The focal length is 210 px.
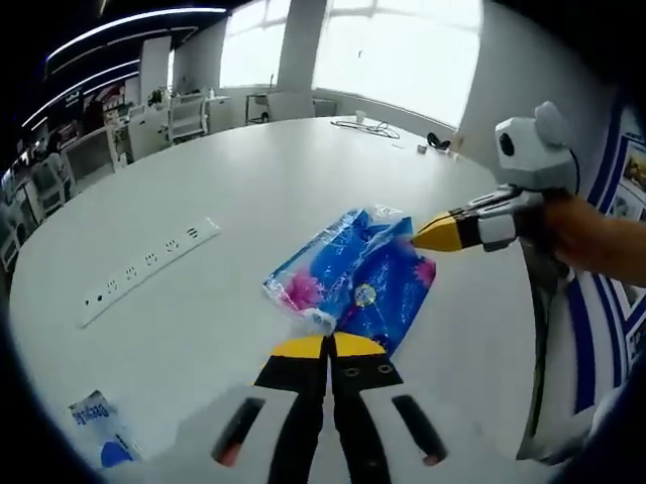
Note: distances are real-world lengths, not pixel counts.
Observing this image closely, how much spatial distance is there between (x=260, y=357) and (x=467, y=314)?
11.06 inches

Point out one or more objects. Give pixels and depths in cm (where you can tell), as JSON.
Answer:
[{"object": "white table", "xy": [253, 171], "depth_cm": 47.0}, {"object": "white power strip", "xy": [149, 268], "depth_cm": 22.0}, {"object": "blue plastic tissue pack", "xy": [354, 282], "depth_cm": 14.2}, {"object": "small blue-and-white packet", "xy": [96, 429]}]

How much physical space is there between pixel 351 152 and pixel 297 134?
0.860 feet

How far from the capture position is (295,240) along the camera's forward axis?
315 millimetres

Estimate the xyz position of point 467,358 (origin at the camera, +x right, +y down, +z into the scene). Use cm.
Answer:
(17.7, 15.2, 19.7)

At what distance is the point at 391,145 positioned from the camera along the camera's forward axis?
887 mm

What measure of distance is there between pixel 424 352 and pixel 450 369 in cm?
4.4

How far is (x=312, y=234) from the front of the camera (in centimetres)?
33.1

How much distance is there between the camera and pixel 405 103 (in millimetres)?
1713

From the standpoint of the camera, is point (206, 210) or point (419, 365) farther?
point (206, 210)

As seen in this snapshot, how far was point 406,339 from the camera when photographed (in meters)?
0.216

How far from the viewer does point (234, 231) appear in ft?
1.012

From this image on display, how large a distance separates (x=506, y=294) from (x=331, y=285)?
0.370 metres

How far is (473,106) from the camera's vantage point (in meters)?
1.267

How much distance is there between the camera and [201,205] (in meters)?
0.345

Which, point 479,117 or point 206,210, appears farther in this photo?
point 479,117

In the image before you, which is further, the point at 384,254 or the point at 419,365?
the point at 419,365

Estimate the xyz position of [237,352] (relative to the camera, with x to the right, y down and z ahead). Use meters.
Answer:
(-0.091, 0.113, 0.177)
